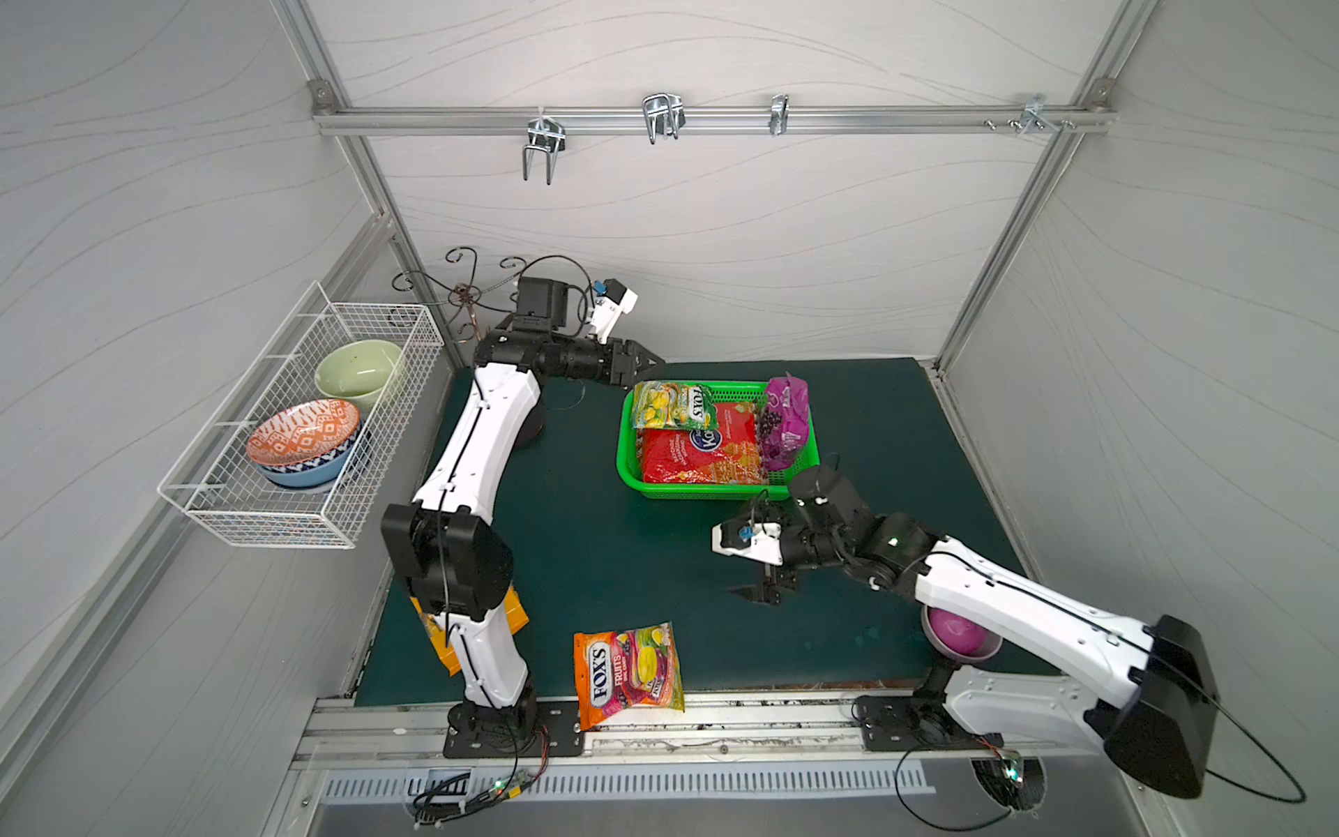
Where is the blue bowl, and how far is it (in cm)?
(321, 468), 58.2 cm
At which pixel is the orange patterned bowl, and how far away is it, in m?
(294, 432), 0.642 m
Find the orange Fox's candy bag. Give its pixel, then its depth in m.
(617, 671), 0.782 m
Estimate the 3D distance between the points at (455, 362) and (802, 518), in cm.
96.4
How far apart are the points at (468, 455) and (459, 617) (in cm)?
17.2
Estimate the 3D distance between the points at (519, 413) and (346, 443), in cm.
22.0
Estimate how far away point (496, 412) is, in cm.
54.2
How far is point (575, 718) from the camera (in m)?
0.757
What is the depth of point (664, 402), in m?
1.012
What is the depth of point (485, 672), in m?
0.590
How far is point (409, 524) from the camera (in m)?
0.467
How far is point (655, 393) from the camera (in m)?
1.026
